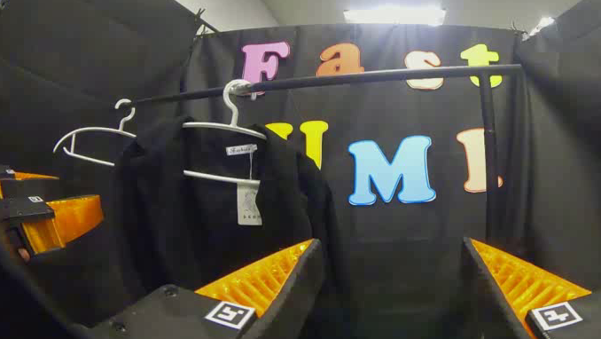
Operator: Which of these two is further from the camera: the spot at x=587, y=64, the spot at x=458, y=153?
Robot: spot at x=458, y=153
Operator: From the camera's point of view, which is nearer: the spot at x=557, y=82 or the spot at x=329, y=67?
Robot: spot at x=557, y=82
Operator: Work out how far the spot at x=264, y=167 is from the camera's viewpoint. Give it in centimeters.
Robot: 49.3
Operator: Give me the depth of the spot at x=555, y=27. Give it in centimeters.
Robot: 68.9
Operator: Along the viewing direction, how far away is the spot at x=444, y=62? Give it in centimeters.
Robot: 110.6
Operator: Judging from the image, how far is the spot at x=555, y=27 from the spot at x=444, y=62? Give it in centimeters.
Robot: 57.7
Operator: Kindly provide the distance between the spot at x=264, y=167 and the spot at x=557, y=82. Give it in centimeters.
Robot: 109.5
